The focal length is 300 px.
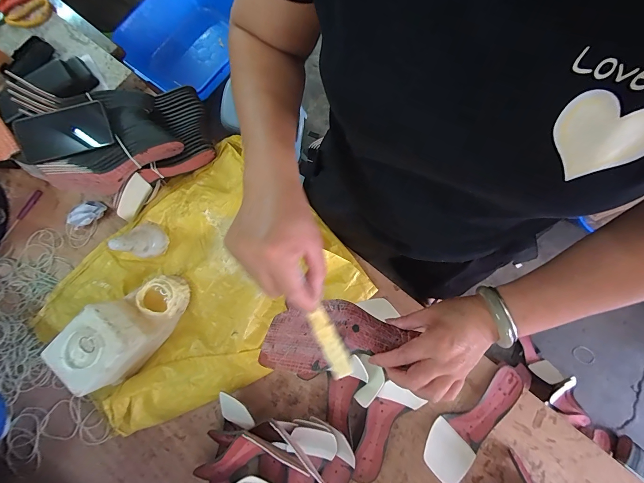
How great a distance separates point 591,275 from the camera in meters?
0.28

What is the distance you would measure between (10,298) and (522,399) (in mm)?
1058

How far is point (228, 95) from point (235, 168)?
26.49 inches

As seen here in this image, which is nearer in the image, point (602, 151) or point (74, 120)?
point (602, 151)

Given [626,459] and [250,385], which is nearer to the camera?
[250,385]

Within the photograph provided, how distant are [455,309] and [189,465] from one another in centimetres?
58.9

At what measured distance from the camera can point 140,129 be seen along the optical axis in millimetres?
558

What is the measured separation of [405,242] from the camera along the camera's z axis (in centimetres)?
40.6

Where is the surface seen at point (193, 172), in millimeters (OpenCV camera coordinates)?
(-275, -150, 665)

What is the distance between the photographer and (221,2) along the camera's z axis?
4.768 feet

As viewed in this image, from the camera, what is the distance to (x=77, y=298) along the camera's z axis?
63.9 cm

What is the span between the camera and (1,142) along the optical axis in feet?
2.01

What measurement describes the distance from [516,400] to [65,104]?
983 mm

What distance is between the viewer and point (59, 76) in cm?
62.2

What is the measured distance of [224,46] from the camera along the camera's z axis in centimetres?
151.1

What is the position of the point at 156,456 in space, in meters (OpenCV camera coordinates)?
(-0.315, 0.412, 0.614)

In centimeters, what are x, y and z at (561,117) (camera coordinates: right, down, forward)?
(13.5, -7.0, 16.2)

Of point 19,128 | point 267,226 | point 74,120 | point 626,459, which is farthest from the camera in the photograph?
point 626,459

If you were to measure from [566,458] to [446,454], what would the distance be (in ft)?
0.79

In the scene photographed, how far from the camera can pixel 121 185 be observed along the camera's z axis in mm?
587

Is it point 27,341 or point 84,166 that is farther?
point 27,341

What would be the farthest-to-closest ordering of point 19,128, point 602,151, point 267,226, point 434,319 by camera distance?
point 19,128
point 434,319
point 267,226
point 602,151

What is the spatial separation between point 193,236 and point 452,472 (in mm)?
641
